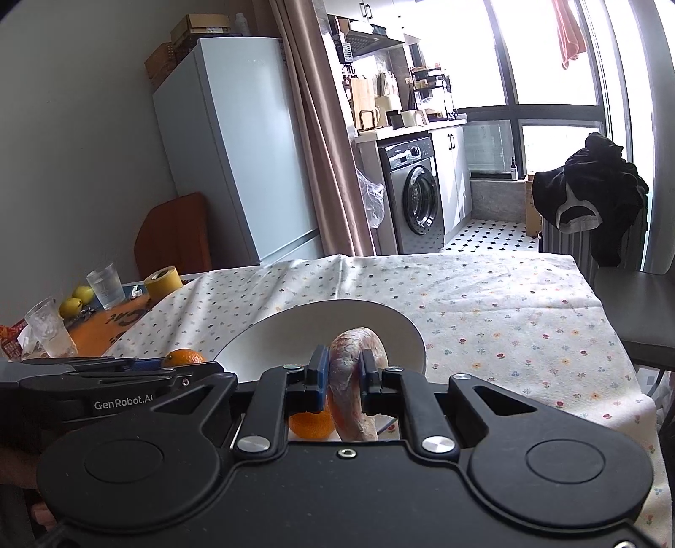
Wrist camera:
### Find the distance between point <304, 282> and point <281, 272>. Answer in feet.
0.3

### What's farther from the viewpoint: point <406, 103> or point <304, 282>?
point <406, 103>

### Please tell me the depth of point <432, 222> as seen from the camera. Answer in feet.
6.7

